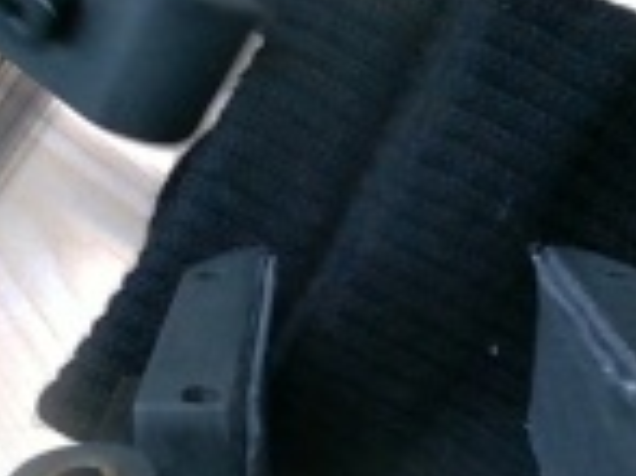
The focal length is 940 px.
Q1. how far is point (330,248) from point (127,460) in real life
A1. 4.3 cm

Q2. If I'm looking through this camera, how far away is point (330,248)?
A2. 10.6 cm

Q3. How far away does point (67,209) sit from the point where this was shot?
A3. 17.7 cm

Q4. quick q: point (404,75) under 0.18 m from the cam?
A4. yes

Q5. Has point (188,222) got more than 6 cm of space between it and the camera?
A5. yes

